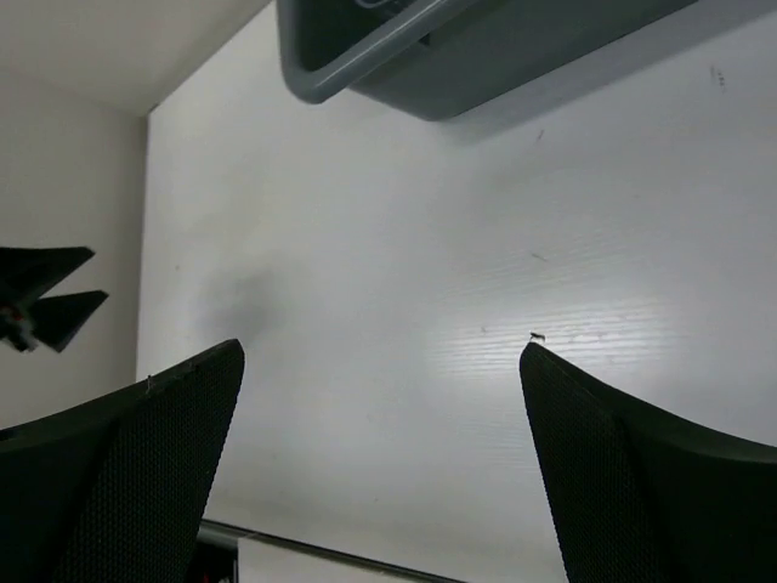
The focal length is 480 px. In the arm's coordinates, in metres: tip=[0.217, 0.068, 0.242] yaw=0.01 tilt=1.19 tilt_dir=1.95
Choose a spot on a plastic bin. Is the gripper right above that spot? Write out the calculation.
Plastic bin: pixel (432, 60)
Going straight down, the gripper lands at: (620, 361)
Offset right in the image ≈ -0.077 m
Offset up in the image ≈ 0.206 m
Image right, in the arm's axes = (cos(yaw), sin(yaw)) = (cos(0.01), sin(0.01)) = (1.000, 0.010)
Image up, in the arm's axes = (-sin(yaw), cos(yaw)) = (-0.010, 1.000)
Move = offset right × image right + offset up × image up = -0.077 × (1.000, 0.010) + 0.206 × (-0.010, 1.000) = (-0.079, 0.205) m
Target = tip + move = (0.217, 0.068) + (-0.079, 0.205) = (0.138, 0.273) m
Distance to move = √((-0.079)² + 0.205²) = 0.220 m
Lined up (within 0.02 m)? 0.220 ≥ 0.02, so no
